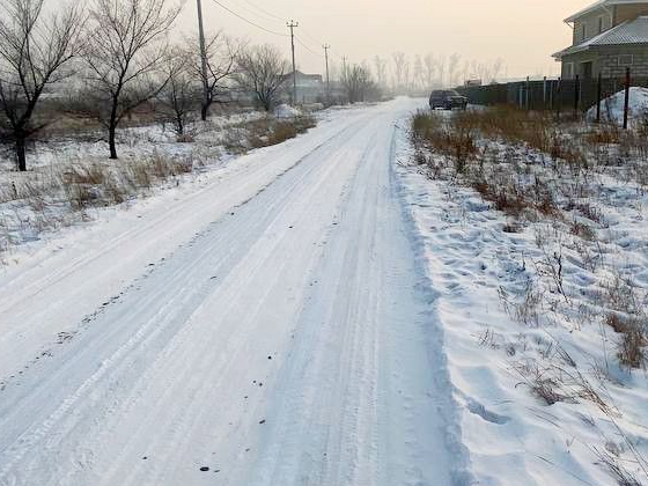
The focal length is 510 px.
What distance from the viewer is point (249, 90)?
1779 inches

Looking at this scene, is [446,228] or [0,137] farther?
[0,137]

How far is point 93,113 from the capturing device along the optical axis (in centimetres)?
2142

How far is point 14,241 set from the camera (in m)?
7.53

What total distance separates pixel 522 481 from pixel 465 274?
305 centimetres

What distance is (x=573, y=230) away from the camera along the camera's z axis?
21.3 ft

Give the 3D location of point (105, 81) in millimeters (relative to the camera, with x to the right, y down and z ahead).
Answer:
(-8231, -6230, 20064)

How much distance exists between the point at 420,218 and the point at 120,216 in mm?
4943

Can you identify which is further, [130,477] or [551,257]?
[551,257]

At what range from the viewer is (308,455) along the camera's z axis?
2.91m

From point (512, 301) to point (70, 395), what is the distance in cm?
358

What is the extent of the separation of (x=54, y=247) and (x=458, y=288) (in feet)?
17.4

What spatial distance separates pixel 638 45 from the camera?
26860 millimetres

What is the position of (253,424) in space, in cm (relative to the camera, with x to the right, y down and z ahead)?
(-40, 107, 322)

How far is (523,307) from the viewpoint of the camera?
443 cm

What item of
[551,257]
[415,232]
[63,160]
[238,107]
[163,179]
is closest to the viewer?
[551,257]

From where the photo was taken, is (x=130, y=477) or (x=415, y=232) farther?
(x=415, y=232)

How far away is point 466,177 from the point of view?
10.5 meters

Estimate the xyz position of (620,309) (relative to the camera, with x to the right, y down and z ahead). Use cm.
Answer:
(264, 59, 433)

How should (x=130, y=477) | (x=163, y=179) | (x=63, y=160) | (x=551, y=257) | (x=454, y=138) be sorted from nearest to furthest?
(x=130, y=477)
(x=551, y=257)
(x=163, y=179)
(x=454, y=138)
(x=63, y=160)

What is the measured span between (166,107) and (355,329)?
1122 inches

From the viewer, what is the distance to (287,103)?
187 ft

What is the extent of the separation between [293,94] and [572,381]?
210 ft
